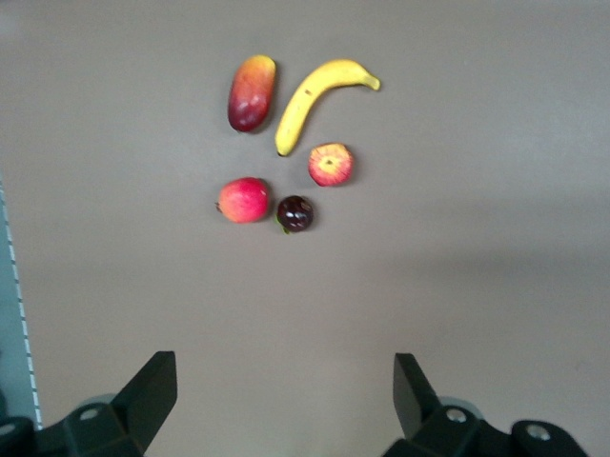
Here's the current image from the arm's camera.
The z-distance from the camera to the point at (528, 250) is 59.1 cm.
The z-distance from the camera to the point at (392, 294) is 63.5 cm.
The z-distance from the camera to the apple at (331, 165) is 55.4 cm.
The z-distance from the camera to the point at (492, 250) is 60.0 cm.
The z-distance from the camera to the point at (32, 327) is 75.2 cm.
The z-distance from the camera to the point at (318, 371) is 67.9 cm.
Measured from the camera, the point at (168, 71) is 62.9 cm away.
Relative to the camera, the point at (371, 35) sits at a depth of 57.5 cm.
